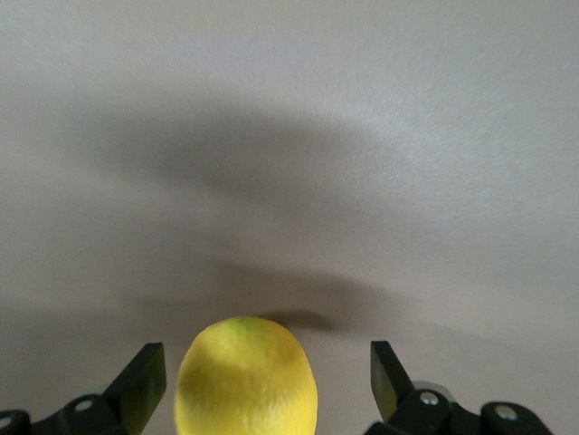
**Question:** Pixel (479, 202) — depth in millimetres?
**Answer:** ~156 mm

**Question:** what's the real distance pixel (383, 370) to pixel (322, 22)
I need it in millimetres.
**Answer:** ~140 mm

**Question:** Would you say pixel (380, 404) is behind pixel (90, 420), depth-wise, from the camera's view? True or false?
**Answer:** True

